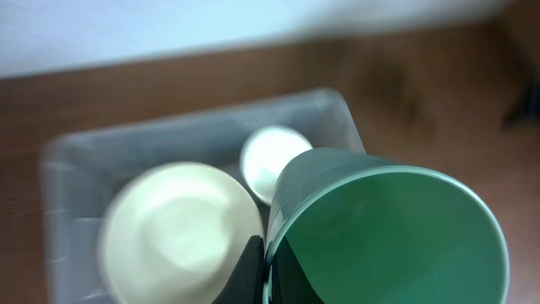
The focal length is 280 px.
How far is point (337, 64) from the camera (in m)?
0.61
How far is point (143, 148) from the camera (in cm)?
38.0
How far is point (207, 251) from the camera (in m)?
0.41
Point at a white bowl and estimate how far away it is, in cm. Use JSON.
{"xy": [276, 143], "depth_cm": 44.8}
